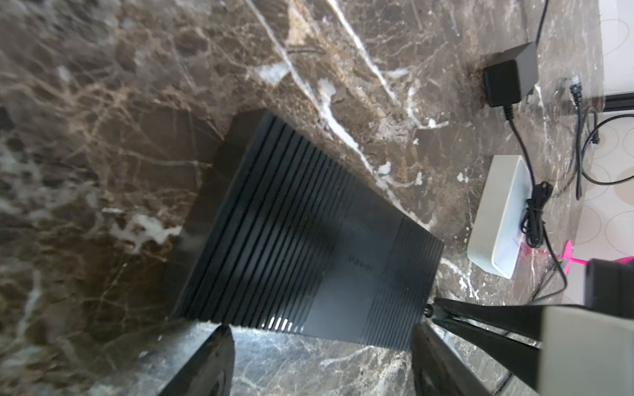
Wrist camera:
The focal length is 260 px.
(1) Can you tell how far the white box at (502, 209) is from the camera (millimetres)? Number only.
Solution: 238
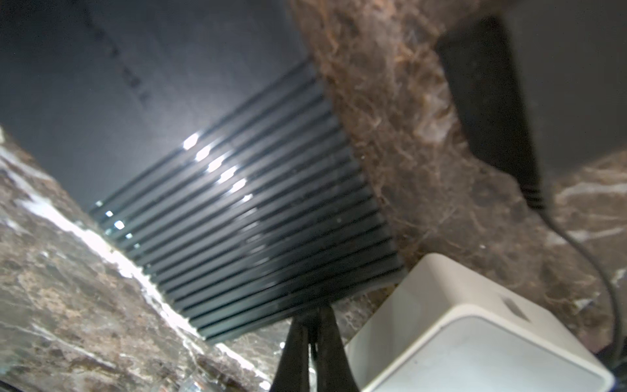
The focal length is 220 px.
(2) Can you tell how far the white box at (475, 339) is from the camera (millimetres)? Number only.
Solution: 69
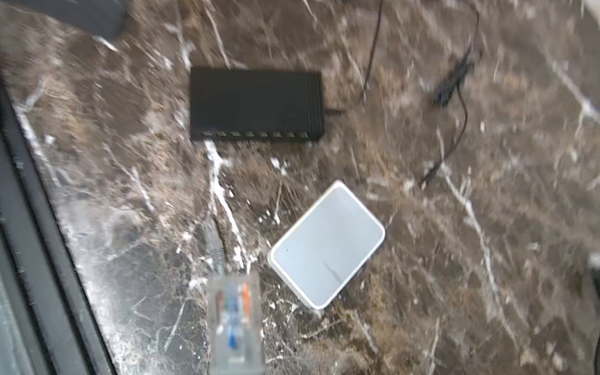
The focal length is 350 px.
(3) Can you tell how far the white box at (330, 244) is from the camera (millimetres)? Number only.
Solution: 337
